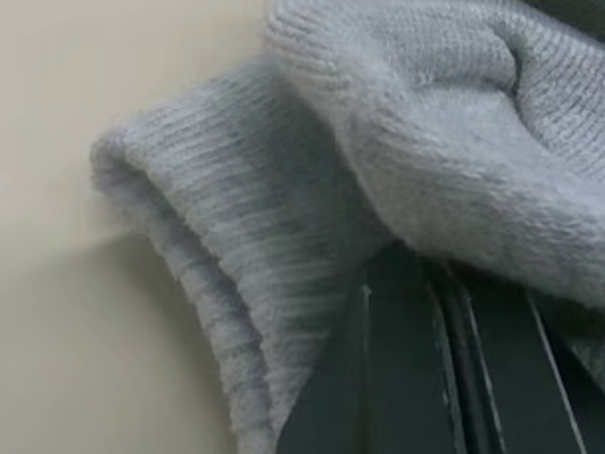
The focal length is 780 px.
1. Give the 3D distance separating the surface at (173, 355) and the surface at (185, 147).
28 mm
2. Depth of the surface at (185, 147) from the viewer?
105 mm
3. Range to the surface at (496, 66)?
97 mm
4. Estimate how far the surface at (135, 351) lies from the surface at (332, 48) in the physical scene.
46 mm
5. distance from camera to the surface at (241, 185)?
102 mm
